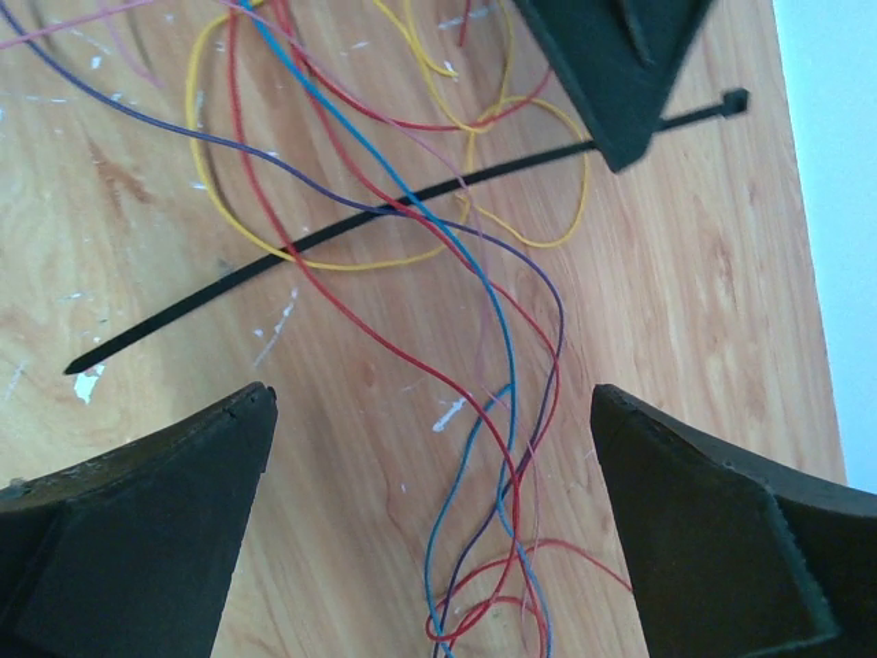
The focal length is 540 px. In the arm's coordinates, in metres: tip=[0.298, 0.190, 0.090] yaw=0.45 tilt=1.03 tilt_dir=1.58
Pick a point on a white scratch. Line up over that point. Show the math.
White scratch: pixel (458, 405)
Spot straight below the gripper: (310, 378)
Gap right in the picture: about 0.072 m
Gap up in the picture: about -0.015 m
Picture right, in the arm's axes = (cos(yaw), sin(yaw)) = (cos(0.45), sin(0.45)) = (0.900, 0.435)
Picture up, in the arm's axes = (-sin(yaw), cos(yaw)) = (-0.435, 0.900)
Move = gap right * picture right + gap up * picture up = 0.072 * (0.900, 0.435) + (-0.015) * (-0.435, 0.900) = (0.071, 0.018) m
Goal = tip + move = (0.298, 0.190) + (0.071, 0.018) = (0.369, 0.208) m
Length of the move = sqrt(0.071^2 + 0.018^2) = 0.073 m
Lined up to begin with (within 0.02 m)? 0.073 >= 0.02, so no
